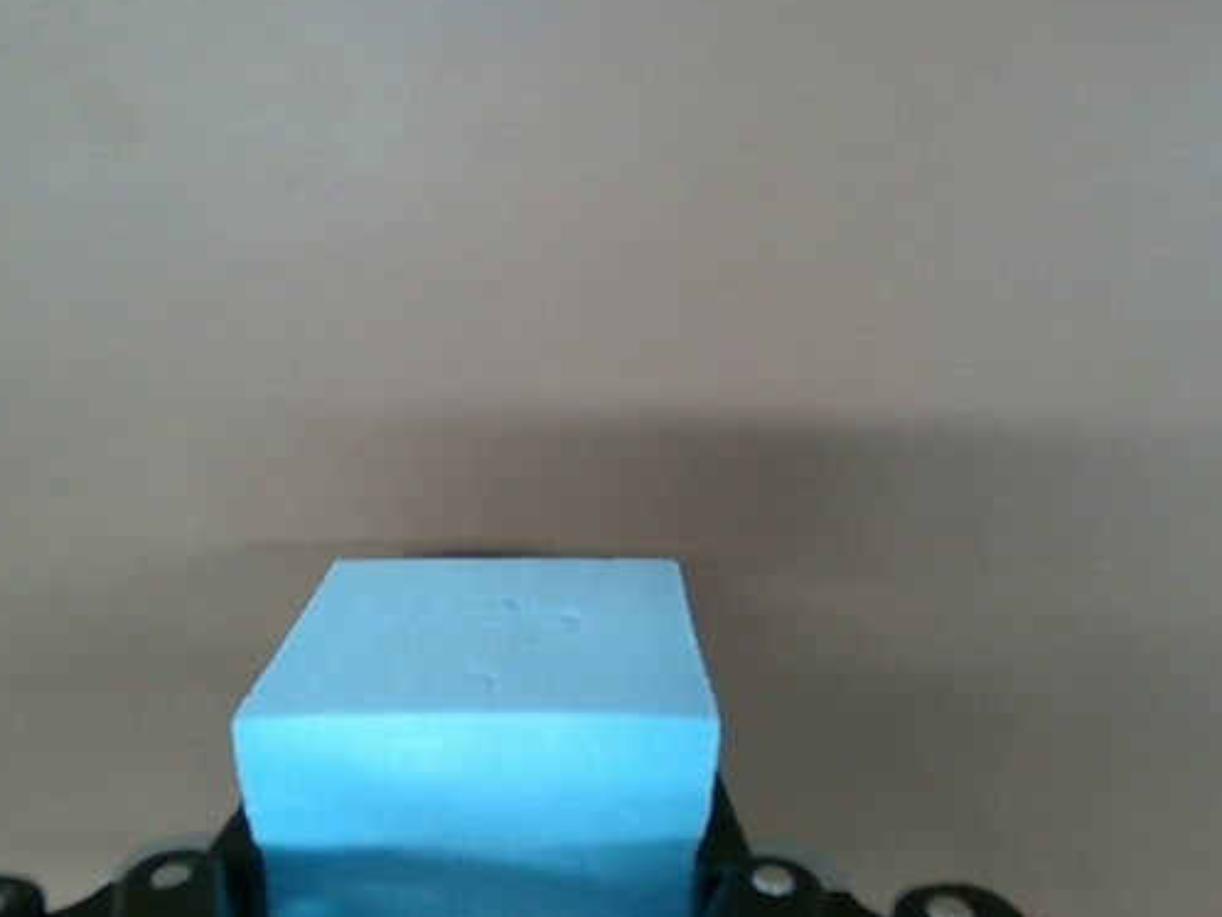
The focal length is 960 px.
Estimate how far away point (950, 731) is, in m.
0.212
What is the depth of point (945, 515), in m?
0.204
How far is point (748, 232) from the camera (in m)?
0.194
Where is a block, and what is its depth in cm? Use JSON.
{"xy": [475, 743], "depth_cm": 12.1}
